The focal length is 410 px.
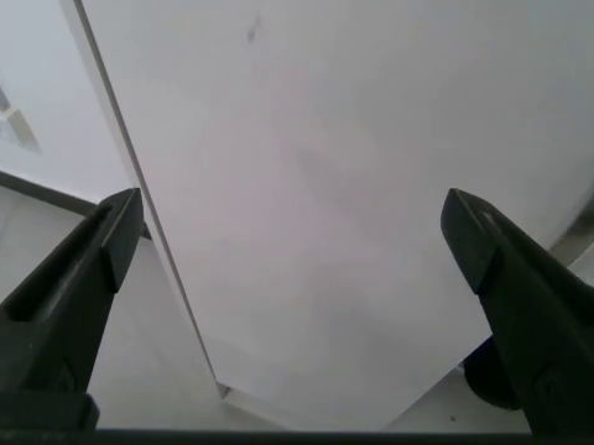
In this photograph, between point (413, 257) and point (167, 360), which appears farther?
point (167, 360)

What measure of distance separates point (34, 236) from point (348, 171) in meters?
1.041

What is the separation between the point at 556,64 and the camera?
0.525ft

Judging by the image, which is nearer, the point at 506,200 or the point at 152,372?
the point at 506,200

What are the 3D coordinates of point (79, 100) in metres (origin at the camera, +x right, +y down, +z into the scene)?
(-0.404, -0.226, 0.709)

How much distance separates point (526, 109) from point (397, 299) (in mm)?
174

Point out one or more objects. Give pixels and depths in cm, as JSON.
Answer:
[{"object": "door panel", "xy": [344, 186], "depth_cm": 24.0}]

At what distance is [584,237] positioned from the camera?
21.0cm

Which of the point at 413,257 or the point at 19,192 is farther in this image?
the point at 19,192

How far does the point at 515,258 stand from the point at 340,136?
0.133m

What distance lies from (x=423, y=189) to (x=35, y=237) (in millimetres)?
1069

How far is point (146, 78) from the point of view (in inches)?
8.79

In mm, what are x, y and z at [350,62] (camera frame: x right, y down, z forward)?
(24, -73, 183)

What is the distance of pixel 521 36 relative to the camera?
0.156 metres

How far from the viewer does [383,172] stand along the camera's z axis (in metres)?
0.223

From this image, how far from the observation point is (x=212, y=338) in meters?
0.532

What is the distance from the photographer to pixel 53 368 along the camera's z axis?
71 millimetres

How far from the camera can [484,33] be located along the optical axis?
15.9cm
